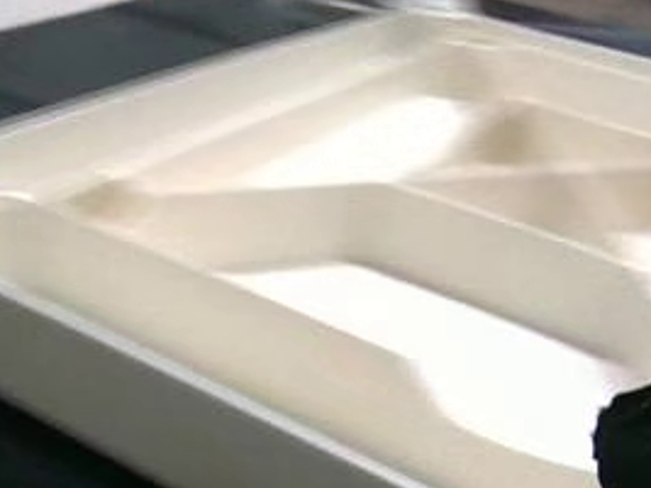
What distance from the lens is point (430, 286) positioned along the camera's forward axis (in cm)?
32.9

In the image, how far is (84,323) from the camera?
21.8cm

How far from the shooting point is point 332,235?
0.327m

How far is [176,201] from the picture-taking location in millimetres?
294

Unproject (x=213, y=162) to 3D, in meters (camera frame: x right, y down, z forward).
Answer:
(-0.043, -0.030, 0.375)

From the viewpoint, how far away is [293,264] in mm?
322

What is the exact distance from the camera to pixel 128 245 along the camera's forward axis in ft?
0.787

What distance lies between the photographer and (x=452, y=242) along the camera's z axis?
0.326m

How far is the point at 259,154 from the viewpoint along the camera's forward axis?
39.6 centimetres

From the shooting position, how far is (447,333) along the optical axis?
0.308 m
